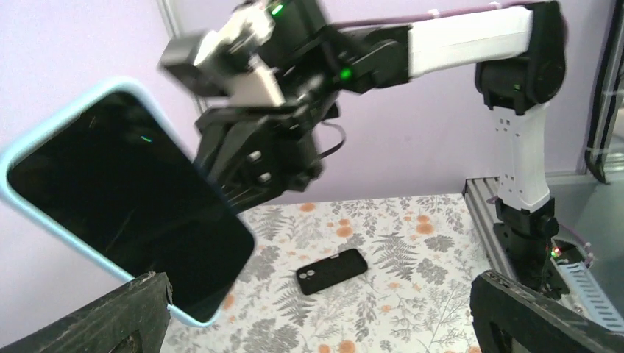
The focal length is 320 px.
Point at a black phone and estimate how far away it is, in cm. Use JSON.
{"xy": [332, 270], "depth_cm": 70.1}
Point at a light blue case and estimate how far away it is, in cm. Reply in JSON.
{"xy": [120, 84], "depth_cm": 15.5}
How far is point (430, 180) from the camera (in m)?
0.927
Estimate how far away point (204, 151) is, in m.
0.234
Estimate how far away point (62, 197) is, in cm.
13.7
